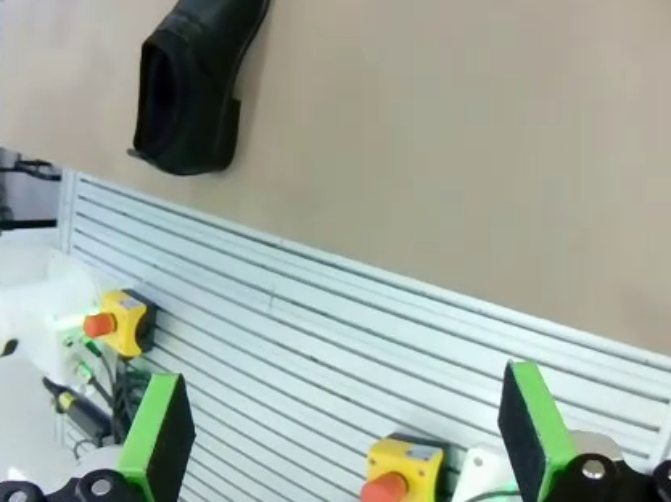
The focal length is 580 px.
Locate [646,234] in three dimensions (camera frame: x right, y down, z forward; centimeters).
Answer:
(21.3, -0.9, 36.3)

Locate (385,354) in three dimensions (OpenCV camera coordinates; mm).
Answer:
(55, 116, 644)

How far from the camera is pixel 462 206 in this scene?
0.437 meters

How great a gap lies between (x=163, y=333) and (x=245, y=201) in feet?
1.272

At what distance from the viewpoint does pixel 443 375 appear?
60.7cm

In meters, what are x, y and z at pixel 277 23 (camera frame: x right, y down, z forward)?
(-0.054, -0.212, 0.517)

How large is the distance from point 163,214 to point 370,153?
1.495 ft

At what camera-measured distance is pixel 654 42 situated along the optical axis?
34.2 centimetres

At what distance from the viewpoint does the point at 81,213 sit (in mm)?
961

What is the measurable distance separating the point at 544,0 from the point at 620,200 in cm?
15.5

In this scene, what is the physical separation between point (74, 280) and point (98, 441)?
28.7 cm

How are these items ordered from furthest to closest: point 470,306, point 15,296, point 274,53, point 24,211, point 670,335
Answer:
point 24,211 > point 15,296 > point 470,306 > point 274,53 > point 670,335

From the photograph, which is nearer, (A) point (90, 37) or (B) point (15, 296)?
(A) point (90, 37)

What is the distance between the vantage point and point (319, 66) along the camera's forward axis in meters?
0.495

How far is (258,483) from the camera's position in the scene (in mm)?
777

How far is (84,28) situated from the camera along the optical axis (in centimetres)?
69.7

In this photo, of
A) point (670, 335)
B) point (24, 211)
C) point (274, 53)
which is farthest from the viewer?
point (24, 211)

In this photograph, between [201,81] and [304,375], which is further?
[304,375]

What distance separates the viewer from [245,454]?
30.97 inches

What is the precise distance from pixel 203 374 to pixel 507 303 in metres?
0.520

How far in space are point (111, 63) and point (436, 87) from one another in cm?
43.6

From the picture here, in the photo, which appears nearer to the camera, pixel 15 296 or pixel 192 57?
pixel 192 57

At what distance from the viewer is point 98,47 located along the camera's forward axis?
67.6 centimetres
